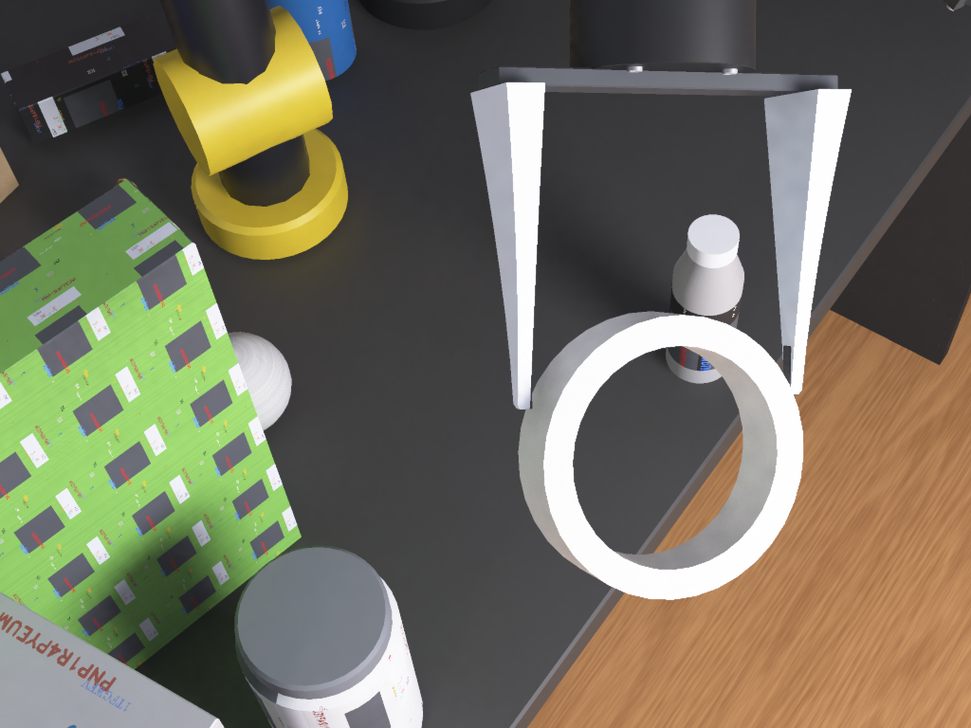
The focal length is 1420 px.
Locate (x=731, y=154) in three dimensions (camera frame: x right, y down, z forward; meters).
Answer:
(0.179, -0.152, 1.036)

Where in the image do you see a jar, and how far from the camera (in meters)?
(325, 644), 0.685 meters

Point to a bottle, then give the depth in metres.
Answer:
[705, 288], 0.849 metres

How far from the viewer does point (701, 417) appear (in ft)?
3.003

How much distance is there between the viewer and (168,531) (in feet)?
2.533

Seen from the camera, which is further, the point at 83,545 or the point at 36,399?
the point at 83,545

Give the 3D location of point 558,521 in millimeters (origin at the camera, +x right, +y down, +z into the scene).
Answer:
(24, 52, 465)

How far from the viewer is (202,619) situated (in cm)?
85.7

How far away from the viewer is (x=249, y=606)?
699 millimetres

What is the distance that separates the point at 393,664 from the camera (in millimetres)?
705

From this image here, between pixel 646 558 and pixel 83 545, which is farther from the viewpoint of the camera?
pixel 83 545

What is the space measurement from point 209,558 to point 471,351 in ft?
0.769

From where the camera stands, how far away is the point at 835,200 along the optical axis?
1.008 meters

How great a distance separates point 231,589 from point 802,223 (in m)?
0.494

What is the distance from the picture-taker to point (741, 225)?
100.0cm

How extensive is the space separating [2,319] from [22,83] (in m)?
0.501

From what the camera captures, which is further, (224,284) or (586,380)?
(224,284)

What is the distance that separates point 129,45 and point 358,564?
54.6cm

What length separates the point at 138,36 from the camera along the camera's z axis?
1.084 m
